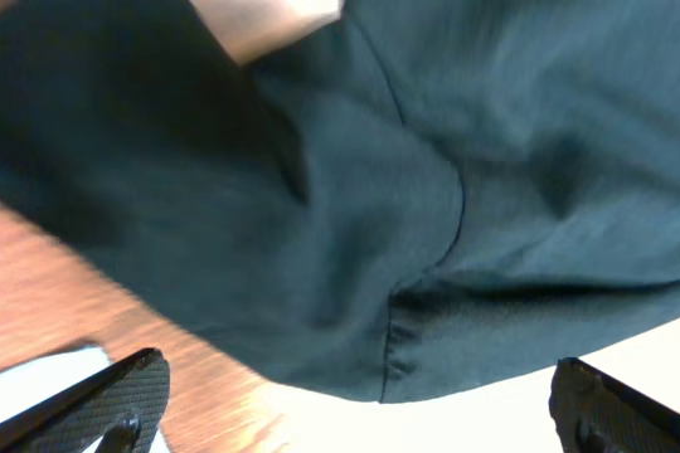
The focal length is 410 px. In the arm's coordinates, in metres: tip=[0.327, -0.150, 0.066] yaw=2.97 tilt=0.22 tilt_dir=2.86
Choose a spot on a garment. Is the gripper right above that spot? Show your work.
Garment: at (416, 206)
Where the gripper would land: (319, 228)
Error right in the image ≈ 0.037 m
Error up in the image ≈ 0.006 m
Image right, in the arm's axes = (cos(yaw), sin(yaw)) = (cos(2.97), sin(2.97)) = (-0.985, 0.171)
Image up, in the arm's axes = (-sin(yaw), cos(yaw)) = (-0.171, -0.985)
Move = error right * image right + error up * image up = 0.037 * (-0.985, 0.171) + 0.006 * (-0.171, -0.985) = (-0.037, 0.000) m
Target = tip + move = (0.327, -0.150) + (-0.037, 0.000) = (0.290, -0.150) m
Length of the move = sqrt((-0.037)^2 + 0.000^2) = 0.037 m
Lined up (within 0.02 m)? 0.037 >= 0.02, so no
